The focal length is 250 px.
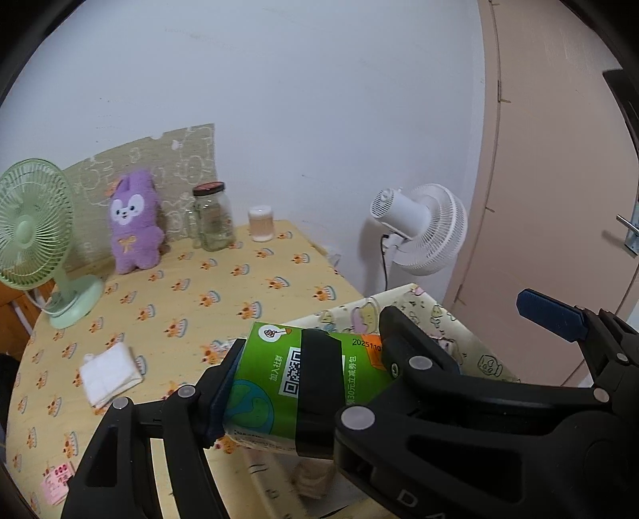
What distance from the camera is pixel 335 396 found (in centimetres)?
8.3

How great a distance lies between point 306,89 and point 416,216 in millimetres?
457

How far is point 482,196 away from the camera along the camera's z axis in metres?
0.90

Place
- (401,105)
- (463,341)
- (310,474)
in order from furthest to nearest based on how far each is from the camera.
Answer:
1. (401,105)
2. (463,341)
3. (310,474)

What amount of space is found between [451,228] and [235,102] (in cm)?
62.7

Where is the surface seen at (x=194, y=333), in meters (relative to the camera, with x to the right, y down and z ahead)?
(-0.179, 0.077, 0.308)

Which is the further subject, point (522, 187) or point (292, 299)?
point (522, 187)

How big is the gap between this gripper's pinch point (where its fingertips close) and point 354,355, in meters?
0.04

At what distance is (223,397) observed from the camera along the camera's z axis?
7.5 centimetres

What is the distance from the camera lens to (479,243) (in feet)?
3.22

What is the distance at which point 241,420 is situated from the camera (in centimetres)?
7.3

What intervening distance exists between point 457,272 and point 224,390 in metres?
1.31

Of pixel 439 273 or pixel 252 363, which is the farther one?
pixel 439 273

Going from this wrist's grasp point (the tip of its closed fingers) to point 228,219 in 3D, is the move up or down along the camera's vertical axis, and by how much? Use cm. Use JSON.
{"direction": "up", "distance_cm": 16.3}

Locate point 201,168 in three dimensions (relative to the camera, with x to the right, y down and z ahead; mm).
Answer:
(-288, -266, 498)

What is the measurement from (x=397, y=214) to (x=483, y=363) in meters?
0.51

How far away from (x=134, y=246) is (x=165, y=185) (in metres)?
0.17

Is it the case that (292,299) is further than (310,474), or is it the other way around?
(292,299)

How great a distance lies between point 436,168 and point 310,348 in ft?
3.17

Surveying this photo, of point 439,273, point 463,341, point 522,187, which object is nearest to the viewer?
point 463,341

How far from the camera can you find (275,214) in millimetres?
650

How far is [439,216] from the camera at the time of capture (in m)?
0.61

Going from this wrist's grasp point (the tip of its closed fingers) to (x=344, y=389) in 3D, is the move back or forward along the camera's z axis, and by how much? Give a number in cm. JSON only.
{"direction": "back", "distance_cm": 4.5}

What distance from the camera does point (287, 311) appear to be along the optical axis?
1.158ft

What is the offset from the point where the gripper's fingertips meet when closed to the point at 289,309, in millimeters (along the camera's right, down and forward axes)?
(-47, 9, 226)

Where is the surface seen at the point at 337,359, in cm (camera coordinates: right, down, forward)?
(0.6, 3.3, 9.6)

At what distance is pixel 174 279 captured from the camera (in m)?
0.41
